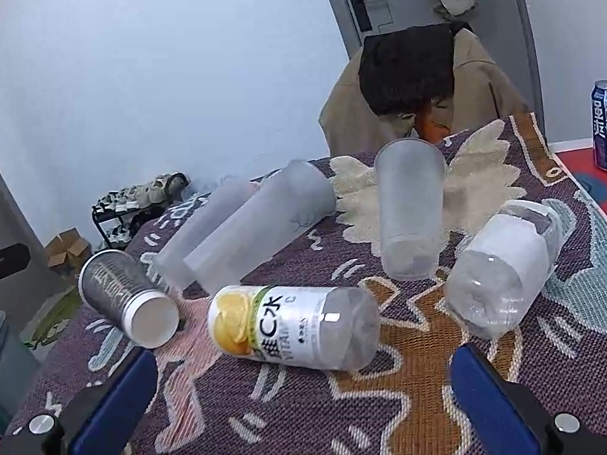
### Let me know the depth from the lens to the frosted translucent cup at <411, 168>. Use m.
~0.380 m.

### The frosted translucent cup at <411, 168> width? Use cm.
~6.2 cm.

